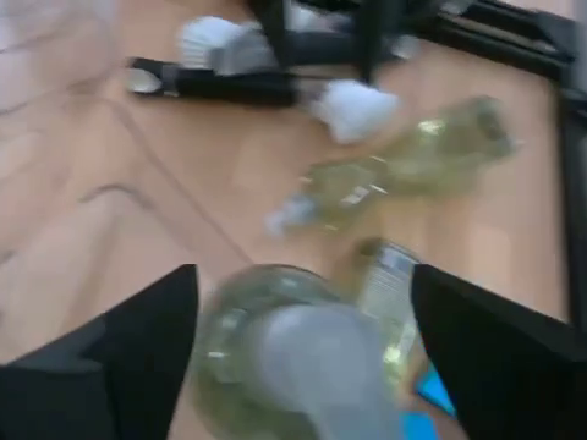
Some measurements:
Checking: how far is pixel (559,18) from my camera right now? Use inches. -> Close to 19.5 inches.
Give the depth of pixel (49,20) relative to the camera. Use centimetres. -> About 37.4 centimetres from the camera.
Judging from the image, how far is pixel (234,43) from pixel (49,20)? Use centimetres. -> About 20.4 centimetres apart.
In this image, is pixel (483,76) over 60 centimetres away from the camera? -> no
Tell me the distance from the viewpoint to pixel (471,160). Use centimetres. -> About 35.9 centimetres from the camera.
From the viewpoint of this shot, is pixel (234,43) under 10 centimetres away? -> no
